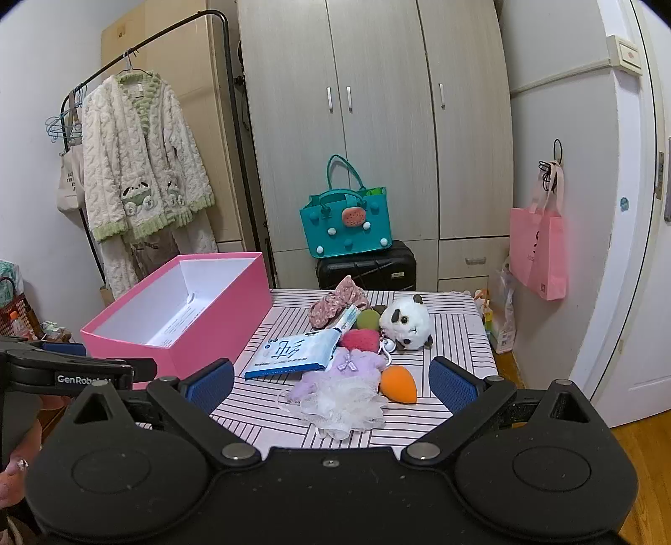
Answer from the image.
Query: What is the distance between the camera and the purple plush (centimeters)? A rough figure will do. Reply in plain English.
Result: Close to 36 centimeters.
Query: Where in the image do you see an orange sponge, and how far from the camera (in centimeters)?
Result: (399, 384), 34 centimeters
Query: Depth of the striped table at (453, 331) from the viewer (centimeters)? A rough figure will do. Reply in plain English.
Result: Approximately 46 centimeters.
